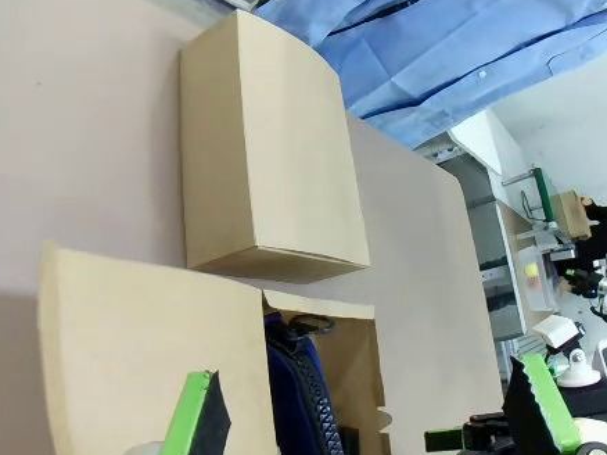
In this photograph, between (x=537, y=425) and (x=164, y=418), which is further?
(x=164, y=418)

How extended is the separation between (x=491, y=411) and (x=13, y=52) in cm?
107.1

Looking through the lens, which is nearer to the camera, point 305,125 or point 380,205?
point 305,125

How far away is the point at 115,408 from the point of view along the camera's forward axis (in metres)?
0.238

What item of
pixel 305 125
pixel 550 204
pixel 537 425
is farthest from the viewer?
pixel 550 204

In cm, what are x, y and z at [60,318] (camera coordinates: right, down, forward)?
(-12.3, 4.4, 23.1)

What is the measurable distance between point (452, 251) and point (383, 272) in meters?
0.337

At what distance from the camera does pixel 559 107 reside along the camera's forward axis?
9.857ft

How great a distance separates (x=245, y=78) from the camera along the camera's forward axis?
17.30 inches

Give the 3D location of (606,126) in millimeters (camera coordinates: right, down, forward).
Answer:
(2073, -718, 2985)

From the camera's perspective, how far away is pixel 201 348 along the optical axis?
311 millimetres

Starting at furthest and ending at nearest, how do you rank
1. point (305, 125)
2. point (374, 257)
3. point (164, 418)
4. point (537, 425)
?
point (374, 257), point (305, 125), point (164, 418), point (537, 425)

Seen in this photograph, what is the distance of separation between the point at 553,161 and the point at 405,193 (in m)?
2.783

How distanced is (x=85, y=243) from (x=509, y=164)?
2175mm

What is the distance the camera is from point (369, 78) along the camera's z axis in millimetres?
783

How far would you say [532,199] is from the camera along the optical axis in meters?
2.307

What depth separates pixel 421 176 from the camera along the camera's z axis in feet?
3.255

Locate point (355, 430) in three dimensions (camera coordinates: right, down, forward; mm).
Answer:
(53, 215, 501)

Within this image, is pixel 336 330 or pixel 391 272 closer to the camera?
pixel 336 330

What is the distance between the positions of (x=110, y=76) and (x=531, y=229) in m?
2.133

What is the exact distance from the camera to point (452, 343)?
2.983ft

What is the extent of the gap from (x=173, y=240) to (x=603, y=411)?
402mm

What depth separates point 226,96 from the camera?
0.441 meters
